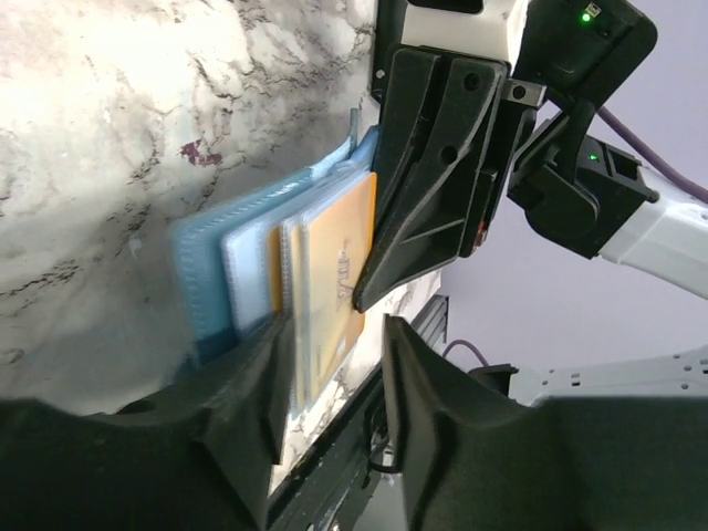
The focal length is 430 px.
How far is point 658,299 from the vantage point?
672 mm

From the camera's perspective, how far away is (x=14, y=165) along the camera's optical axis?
119 mm

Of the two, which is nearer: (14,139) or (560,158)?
(14,139)

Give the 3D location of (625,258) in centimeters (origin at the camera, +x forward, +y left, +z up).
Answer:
(29.5, -18.4, 0.9)

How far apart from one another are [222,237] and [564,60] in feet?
0.760

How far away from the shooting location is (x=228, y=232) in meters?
0.116

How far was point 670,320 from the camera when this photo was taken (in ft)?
2.204

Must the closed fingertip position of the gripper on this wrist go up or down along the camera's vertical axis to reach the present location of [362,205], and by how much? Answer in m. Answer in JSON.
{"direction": "up", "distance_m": 0.045}

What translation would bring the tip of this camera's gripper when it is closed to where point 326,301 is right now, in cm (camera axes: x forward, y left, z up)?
(1.8, 0.5, 0.7)

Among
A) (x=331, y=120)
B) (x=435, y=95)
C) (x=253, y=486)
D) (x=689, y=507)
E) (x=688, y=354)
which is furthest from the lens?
(x=688, y=354)

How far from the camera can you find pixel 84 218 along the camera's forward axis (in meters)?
0.139

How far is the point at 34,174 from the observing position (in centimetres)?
12.4

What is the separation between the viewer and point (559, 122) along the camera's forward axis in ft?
0.908

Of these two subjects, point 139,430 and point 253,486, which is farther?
point 253,486

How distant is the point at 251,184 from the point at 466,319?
25.12 inches

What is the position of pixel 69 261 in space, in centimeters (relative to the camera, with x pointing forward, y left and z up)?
(13.6, 9.2, 0.3)

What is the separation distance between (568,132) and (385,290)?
0.532 ft

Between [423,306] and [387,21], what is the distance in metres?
0.402

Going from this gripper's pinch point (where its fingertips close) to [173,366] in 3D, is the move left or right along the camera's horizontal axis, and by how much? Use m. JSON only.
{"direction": "left", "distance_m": 0.072}

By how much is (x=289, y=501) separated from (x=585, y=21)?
1.157 feet

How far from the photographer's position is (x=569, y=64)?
0.247m

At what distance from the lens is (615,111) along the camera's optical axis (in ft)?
2.080

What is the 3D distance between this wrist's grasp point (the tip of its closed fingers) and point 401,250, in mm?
73

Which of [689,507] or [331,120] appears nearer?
[689,507]

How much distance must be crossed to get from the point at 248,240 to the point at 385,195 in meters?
0.099

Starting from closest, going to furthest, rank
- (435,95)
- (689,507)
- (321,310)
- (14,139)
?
(689,507)
(14,139)
(321,310)
(435,95)

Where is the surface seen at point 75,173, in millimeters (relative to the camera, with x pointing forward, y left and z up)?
(135, 89, 31)
